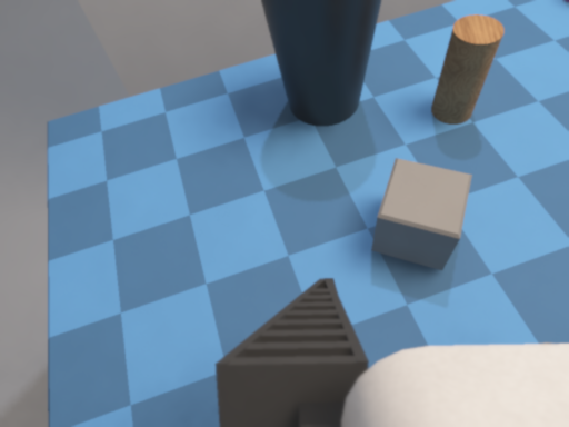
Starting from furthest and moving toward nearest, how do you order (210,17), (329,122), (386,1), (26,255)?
1. (26,255)
2. (386,1)
3. (210,17)
4. (329,122)

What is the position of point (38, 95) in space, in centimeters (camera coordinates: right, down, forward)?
(-82.7, -39.8, 136.8)

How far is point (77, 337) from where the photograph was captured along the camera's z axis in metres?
0.200

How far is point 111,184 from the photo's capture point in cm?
25.0

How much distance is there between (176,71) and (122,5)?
129 millimetres

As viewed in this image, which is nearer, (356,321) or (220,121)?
(356,321)

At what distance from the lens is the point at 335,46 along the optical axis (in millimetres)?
202

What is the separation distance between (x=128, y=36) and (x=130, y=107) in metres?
0.384

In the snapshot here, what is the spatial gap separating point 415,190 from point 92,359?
170 millimetres

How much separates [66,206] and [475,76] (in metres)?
0.244

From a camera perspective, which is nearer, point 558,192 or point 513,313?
point 513,313

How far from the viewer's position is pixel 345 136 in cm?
25.2

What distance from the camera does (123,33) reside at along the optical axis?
0.594 m

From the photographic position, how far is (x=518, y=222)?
209 millimetres

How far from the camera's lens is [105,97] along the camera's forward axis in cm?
132.8

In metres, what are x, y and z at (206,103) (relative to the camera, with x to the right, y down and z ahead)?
(-0.054, -0.075, 0.279)

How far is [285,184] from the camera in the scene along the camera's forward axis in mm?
237
